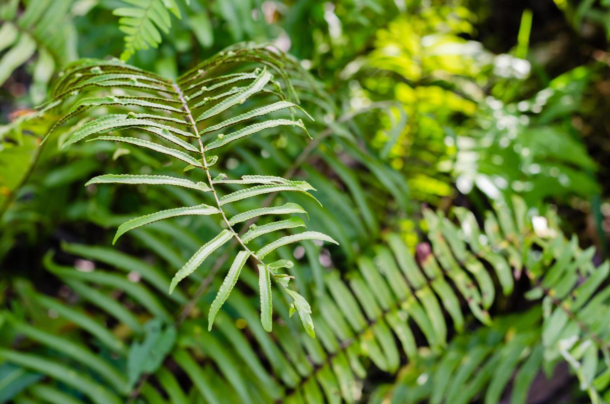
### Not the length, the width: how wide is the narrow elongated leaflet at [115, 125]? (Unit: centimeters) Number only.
0.8

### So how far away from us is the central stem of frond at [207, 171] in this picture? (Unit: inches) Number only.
15.6

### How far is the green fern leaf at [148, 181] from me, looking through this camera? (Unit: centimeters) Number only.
39.2

